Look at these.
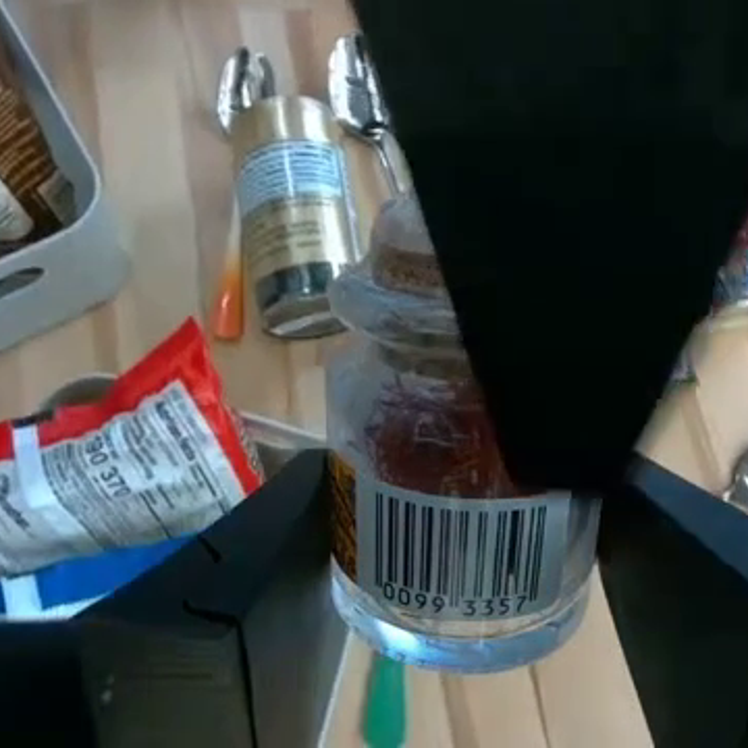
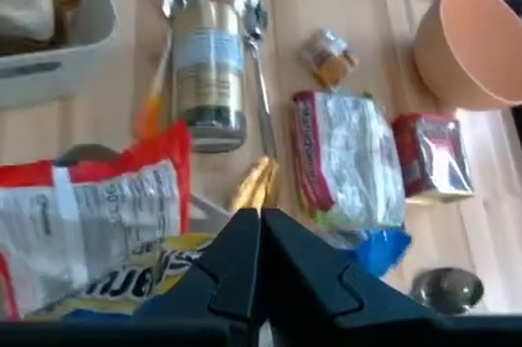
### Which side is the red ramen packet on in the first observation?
left

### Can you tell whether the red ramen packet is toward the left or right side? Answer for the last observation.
left

